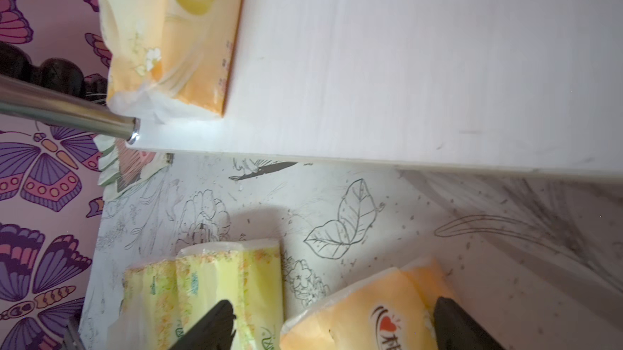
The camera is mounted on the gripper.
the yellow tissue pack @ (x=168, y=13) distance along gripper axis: 0.083 m
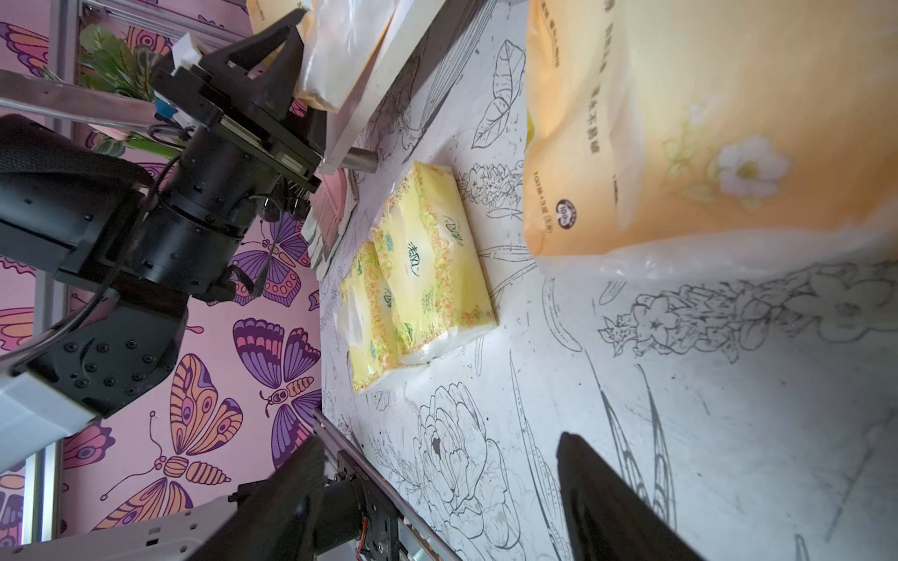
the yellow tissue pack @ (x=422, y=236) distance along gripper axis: 0.155 m
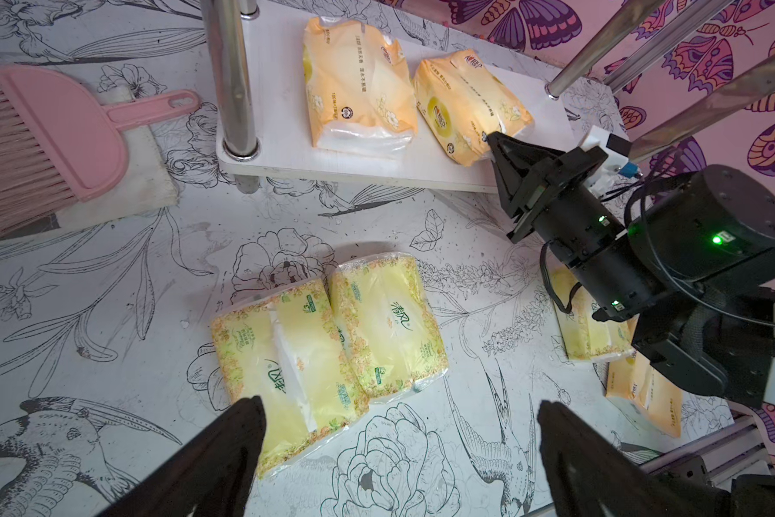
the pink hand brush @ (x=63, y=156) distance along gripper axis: 0.197 m
